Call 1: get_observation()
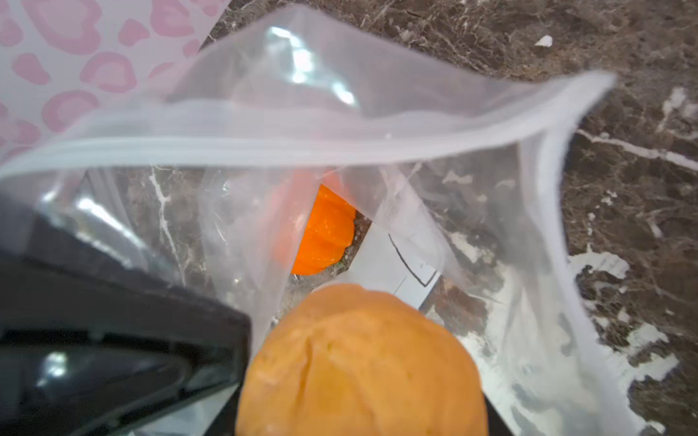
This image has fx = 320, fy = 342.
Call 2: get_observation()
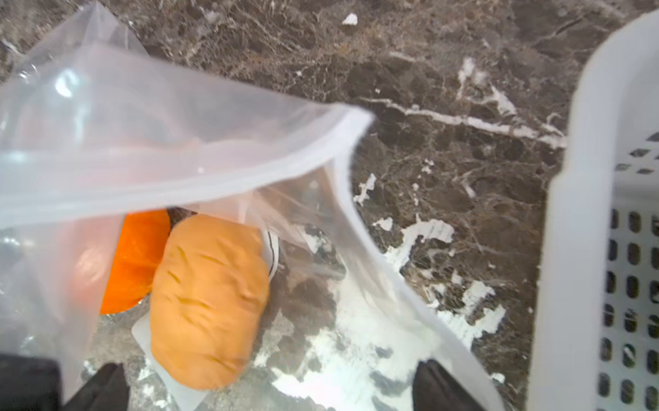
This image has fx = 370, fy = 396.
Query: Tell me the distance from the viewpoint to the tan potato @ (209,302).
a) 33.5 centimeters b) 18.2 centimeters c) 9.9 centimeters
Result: b)
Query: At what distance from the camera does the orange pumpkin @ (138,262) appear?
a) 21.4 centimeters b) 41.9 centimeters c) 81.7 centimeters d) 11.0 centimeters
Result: a)
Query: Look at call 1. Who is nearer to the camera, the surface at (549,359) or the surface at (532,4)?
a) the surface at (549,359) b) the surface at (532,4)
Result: a)
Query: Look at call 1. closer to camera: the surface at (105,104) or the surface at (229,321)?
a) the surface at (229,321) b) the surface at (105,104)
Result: a)
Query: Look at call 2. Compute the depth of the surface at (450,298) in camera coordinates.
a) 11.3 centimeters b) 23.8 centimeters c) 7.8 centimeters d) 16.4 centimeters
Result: b)
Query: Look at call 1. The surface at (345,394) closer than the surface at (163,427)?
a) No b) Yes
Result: b)
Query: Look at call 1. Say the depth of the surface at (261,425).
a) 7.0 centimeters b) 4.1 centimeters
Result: a)
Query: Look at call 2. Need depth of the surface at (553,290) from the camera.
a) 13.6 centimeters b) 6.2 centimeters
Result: a)
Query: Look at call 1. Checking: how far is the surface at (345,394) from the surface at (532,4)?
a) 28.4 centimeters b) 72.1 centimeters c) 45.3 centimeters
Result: a)
